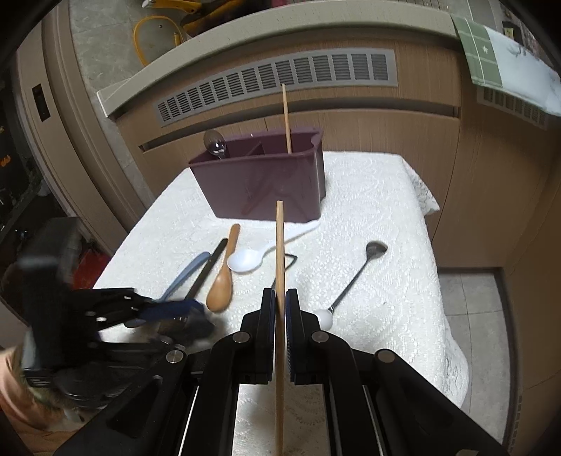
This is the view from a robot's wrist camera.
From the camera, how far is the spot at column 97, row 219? 0.543 m
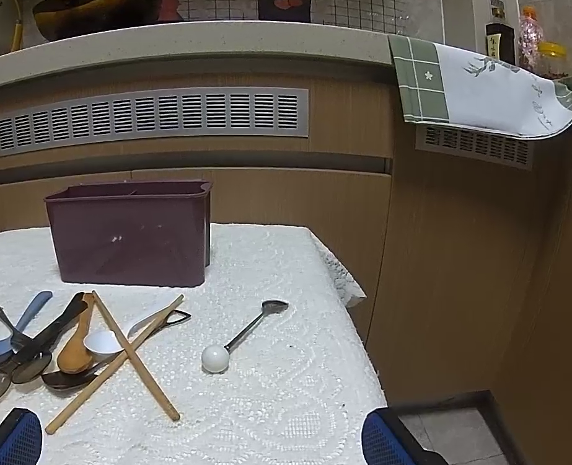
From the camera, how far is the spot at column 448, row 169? 0.658 m
